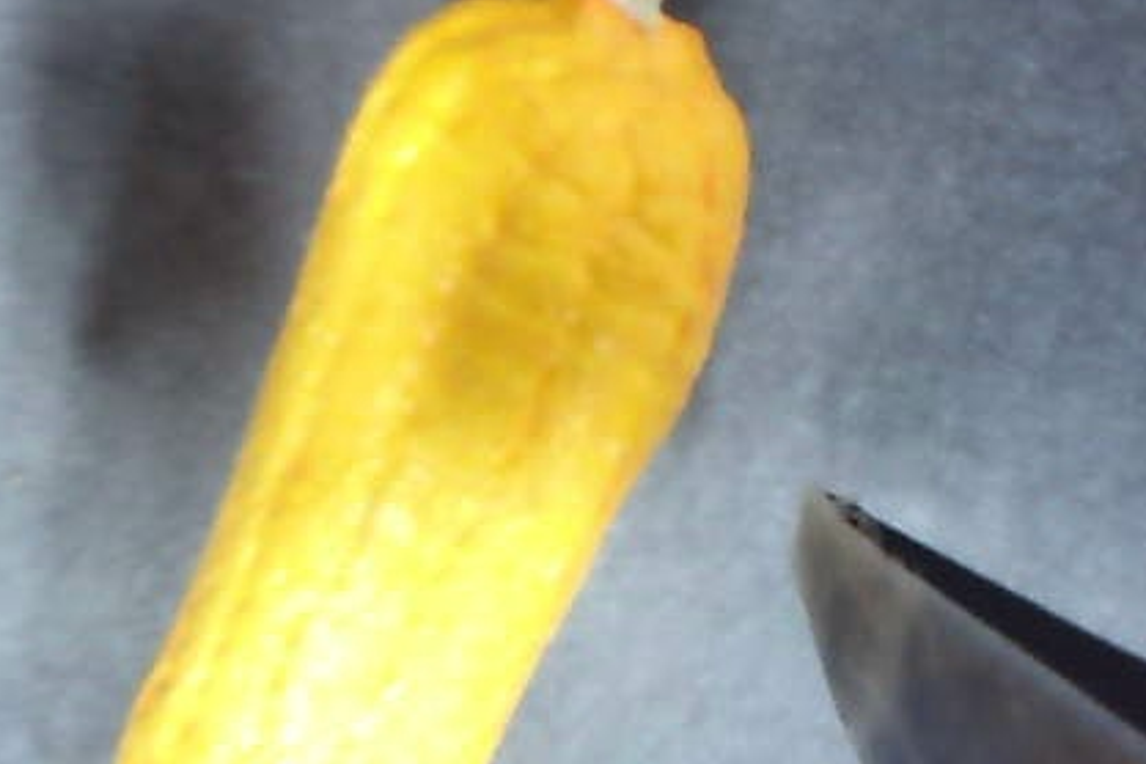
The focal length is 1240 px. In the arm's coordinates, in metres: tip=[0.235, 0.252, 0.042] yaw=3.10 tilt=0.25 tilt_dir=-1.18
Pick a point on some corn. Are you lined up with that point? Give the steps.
Corn: pixel (430, 531)
Where the gripper would land: (405, 576)
Gap right in the picture: about 0.003 m
Gap up in the picture: about 0.007 m
Picture right, in the arm's axes = (cos(yaw), sin(yaw)) = (cos(3.10), sin(3.10)) = (-0.999, 0.042)
Picture up, in the arm's axes = (-sin(yaw), cos(yaw)) = (-0.042, -0.999)
Move = gap right * picture right + gap up * picture up = 0.003 * (-0.999, 0.042) + 0.007 * (-0.042, -0.999) = (-0.003, -0.007) m
Goal = tip + move = (0.235, 0.252) + (-0.003, -0.007) = (0.232, 0.245) m
Distance to move = sqrt((-0.003)^2 + (-0.007)^2) = 0.008 m
Lined up (within 0.02 m)? 0.008 < 0.02, so yes
